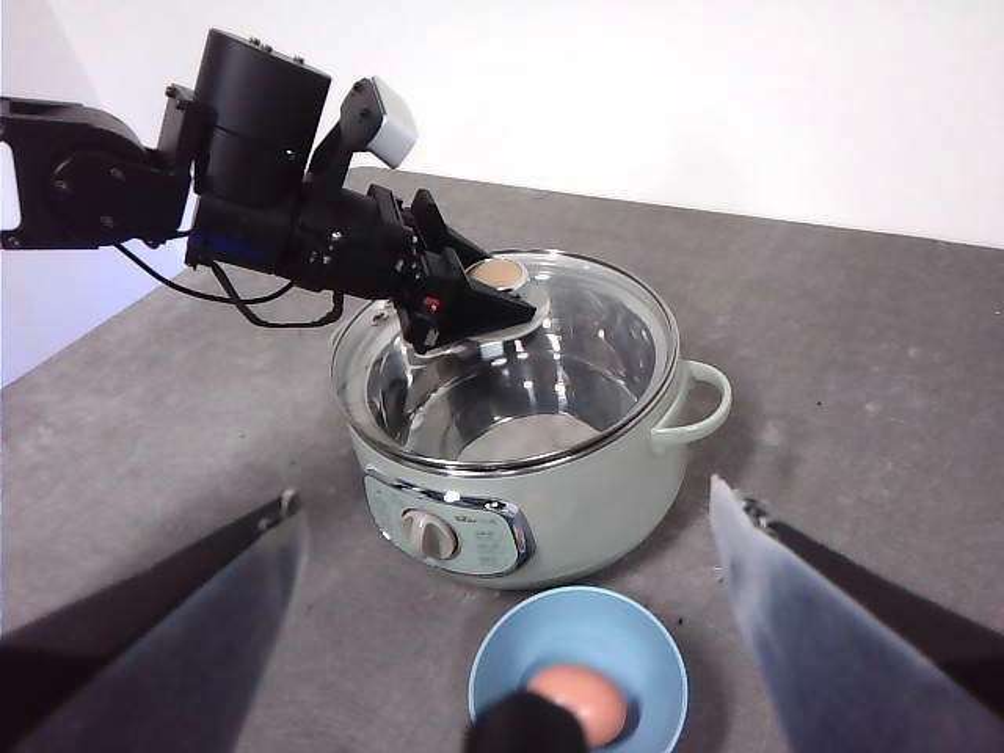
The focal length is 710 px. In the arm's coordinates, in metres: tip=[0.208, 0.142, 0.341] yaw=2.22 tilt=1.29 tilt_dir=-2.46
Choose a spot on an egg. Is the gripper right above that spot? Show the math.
Egg: pixel (578, 702)
Spot straight below the gripper: below the picture
Gap right in the picture ≈ 0.008 m
Gap up in the picture ≈ 0.115 m
Picture right, in the arm's axes = (cos(yaw), sin(yaw)) = (cos(2.22), sin(2.22)) = (-0.605, 0.797)
Picture up, in the arm's axes = (-sin(yaw), cos(yaw)) = (-0.797, -0.605)
Move = gap right × picture right + gap up × picture up = 0.008 × (-0.605, 0.797) + 0.115 × (-0.797, -0.605) = (-0.096, -0.063) m
New position = tip + move = (0.208, 0.142) + (-0.096, -0.063) = (0.112, 0.079) m
Distance to move = √((-0.096)² + (-0.063)²) = 0.115 m
Lined up (within 0.02 m)? 0.115 ≥ 0.02, so no
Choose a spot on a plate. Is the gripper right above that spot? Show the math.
Plate: pixel (518, 653)
Spot straight below the gripper: below the picture
Gap right in the picture ≈ -0.026 m
Gap up in the picture ≈ 0.149 m
Picture right, in the arm's axes = (cos(yaw), sin(yaw)) = (cos(2.22), sin(2.22)) = (-0.605, 0.797)
Picture up, in the arm's axes = (-sin(yaw), cos(yaw)) = (-0.797, -0.605)
Move = gap right × picture right + gap up × picture up = -0.026 × (-0.605, 0.797) + 0.149 × (-0.797, -0.605) = (-0.103, -0.111) m
New position = tip + move = (0.208, 0.142) + (-0.103, -0.111) = (0.105, 0.031) m
Distance to move = √((-0.103)² + (-0.111)²) = 0.151 m
Lined up (within 0.02 m)? 0.151 ≥ 0.02, so no
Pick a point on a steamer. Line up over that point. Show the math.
Steamer: pixel (581, 488)
Spot straight below the gripper: below the picture
Gap right in the picture ≈ 0.019 m
Gap up in the picture ≈ 0.199 m
Picture right, in the arm's axes = (cos(yaw), sin(yaw)) = (cos(2.22), sin(2.22)) = (-0.605, 0.797)
Picture up, in the arm's axes = (-sin(yaw), cos(yaw)) = (-0.797, -0.605)
Move = gap right × picture right + gap up × picture up = 0.019 × (-0.605, 0.797) + 0.199 × (-0.797, -0.605) = (-0.170, -0.105) m
New position = tip + move = (0.208, 0.142) + (-0.170, -0.105) = (0.038, 0.037) m
Distance to move = √((-0.170)² + (-0.105)²) = 0.200 m
Lined up to begin with (within 0.02 m)? 0.200 ≥ 0.02, so no
